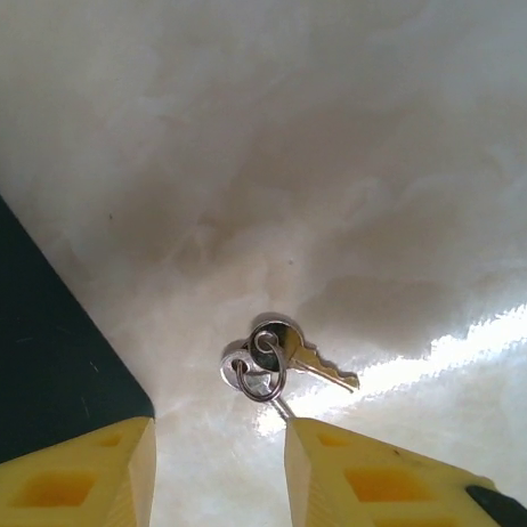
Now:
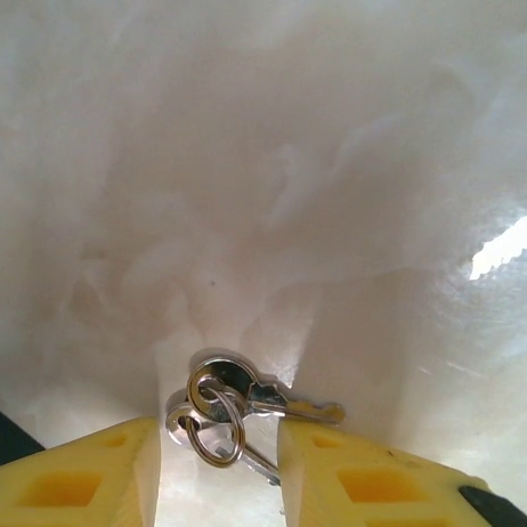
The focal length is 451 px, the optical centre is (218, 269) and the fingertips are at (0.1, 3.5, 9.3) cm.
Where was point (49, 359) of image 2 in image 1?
[143, 294]
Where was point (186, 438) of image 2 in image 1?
[234, 377]
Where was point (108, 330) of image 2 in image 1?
[199, 281]
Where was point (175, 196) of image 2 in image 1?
[283, 194]
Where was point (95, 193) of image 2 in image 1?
[225, 179]
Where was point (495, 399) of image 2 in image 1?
[473, 394]
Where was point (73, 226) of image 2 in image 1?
[199, 198]
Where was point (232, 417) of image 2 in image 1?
[279, 366]
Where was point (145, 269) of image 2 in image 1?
[243, 241]
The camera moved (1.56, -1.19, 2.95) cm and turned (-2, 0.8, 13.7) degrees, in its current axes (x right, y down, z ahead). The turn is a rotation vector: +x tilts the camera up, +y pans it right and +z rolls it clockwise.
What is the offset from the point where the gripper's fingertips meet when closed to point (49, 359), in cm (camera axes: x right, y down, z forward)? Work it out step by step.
Match in image 1: (143, 294)
Lens distortion: small
With the camera's turn undone = (143, 294) rotated by (2, -0.8, -13.7) degrees = (143, 296)
Shift in x = 143 − 49 = 94 px
Pixels from centre = 143 − 218 = -75 px
Depth = (focal length × move right − pixels from centre × move ahead) / shift = (451 × 1.56 − (-75) × 2.95) / 94 = (703.56 − (-221.25)) / 94 = 924.81 / 94 = 9.8 cm
Right of the camera = (x − centre x) × depth / focal length = (49 − 218) × 9.8 / 451 = -3.7 cm
Down from the camera = (y − centre y) × depth / focal length = (359 − 269) × 9.8 / 451 = 2.0 cm
From the fingertips = (right, down, depth) − fingertips = (-3.7, 2.0, 9.8) − (0.1, 3.5, 9.3) = (-3.8, -1.5, 0.5) cm
Between the fingers? maybe
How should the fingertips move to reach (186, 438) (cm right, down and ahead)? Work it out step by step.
Match in image 1: (234, 377)
Lens distortion: small
With the camera's turn undone = (234, 377) rotated by (2, -0.8, -13.7) degrees = (251, 355)
Shift in y = 355 − 438 = -83 px
Pixels from centre = 355 − 269 = 86 px
Depth = (focal length × move down − pixels from centre × move ahead) / shift = (451 × (-1.19) − 86 × 2.95) / (-83) = (-536.69 − 253.7) / (-83) = -790.39 / (-83) = 9.5 cm
Right of the camera = (x − centre x) × depth / focal length = (186 − 218) × 9.5 / 451 = -0.7 cm
Down from the camera = (y − centre y) × depth / focal length = (438 − 269) × 9.5 / 451 = 3.6 cm
From the fingertips = (right, down, depth) − fingertips = (-0.7, 3.6, 9.5) − (0.1, 3.5, 9.3) = (-0.8, 0.1, 0.2) cm
Between the fingers? yes
